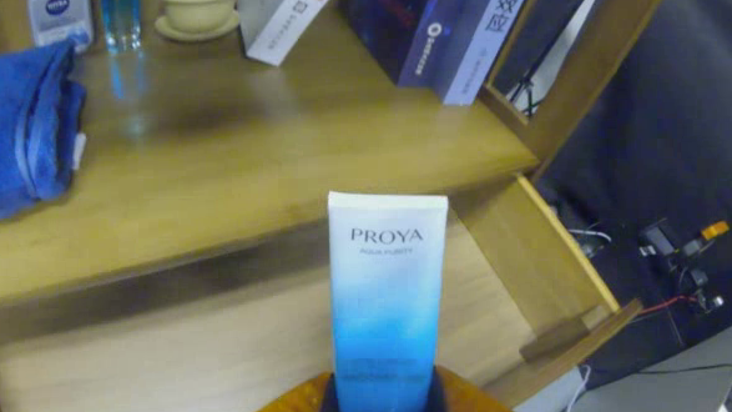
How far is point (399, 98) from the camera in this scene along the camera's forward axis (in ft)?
1.150

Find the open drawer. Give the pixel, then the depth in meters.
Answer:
(141, 372), 0.255 meters

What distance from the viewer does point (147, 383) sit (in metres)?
0.251

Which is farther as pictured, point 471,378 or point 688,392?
point 688,392

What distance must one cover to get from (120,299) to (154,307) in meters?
0.033

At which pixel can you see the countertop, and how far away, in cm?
(228,159), 26.3 cm

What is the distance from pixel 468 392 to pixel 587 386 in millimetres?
887

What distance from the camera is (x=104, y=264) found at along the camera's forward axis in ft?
0.633

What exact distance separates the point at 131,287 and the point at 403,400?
273mm

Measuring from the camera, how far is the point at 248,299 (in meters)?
0.316

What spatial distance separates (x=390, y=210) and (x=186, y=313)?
0.253 m

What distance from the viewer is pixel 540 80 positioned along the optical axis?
1.134 meters

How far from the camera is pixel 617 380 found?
2.267 feet

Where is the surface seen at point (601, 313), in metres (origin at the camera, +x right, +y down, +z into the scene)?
(0.177, 0.092, 0.261)

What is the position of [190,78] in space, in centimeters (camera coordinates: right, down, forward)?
(-15.3, -12.8, 31.6)

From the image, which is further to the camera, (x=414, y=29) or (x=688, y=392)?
(x=688, y=392)

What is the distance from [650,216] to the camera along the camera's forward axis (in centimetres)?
83.4

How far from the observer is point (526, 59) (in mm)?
993

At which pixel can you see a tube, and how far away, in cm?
[387,321], 12.2 cm

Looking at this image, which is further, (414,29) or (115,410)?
(414,29)
